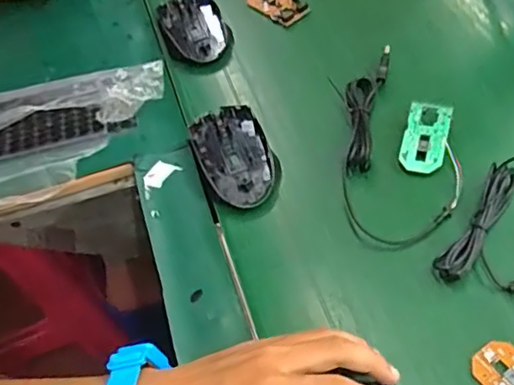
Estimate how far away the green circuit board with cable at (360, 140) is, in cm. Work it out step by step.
Endpoints: (387, 45), (386, 250)
Actual size ~ 17.4 cm
Size in pixels = sqrt((387 - 386)**2 + (250 - 45)**2) = 205 px
Focal length ~ 580 px
Distance from the camera = focal length * actual size / size in pixels = 580 * 17.4 / 205 = 49.2 cm
